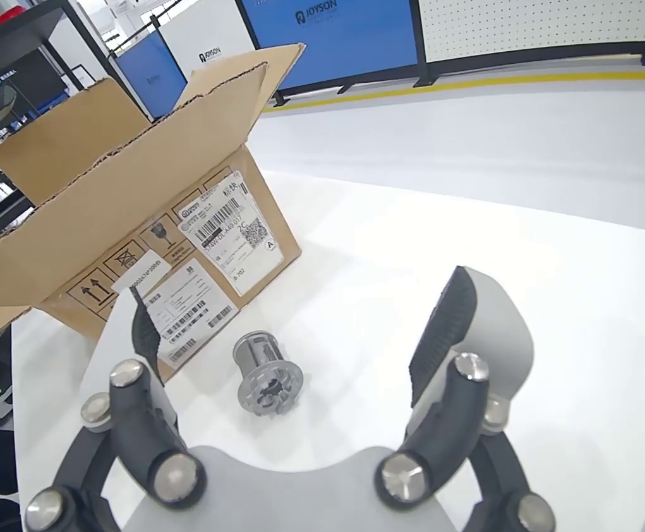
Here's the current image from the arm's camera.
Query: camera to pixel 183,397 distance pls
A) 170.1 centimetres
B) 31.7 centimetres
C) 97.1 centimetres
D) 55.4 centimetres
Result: B) 31.7 centimetres
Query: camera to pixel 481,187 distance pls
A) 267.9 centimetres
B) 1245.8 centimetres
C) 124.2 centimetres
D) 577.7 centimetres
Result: C) 124.2 centimetres
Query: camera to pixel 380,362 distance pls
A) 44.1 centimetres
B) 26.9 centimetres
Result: B) 26.9 centimetres
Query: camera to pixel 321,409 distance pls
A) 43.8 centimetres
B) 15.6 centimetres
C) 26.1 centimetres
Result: C) 26.1 centimetres
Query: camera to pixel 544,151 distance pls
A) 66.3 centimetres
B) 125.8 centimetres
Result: B) 125.8 centimetres
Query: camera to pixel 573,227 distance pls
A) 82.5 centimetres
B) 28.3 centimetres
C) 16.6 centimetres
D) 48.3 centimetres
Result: B) 28.3 centimetres
